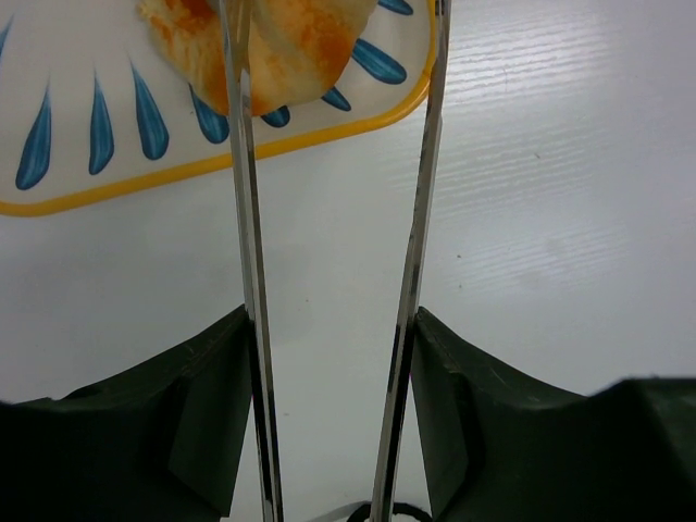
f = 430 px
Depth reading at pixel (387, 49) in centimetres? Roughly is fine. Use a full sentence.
From where the picture was taken, pixel (387, 49) is about 22 centimetres away.
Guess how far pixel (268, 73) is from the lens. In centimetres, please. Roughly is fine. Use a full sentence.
The range from the camera to pixel (268, 73) is 20 centimetres.
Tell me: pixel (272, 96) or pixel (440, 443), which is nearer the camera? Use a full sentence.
Between pixel (272, 96) and pixel (440, 443), the one more in the foreground is pixel (440, 443).
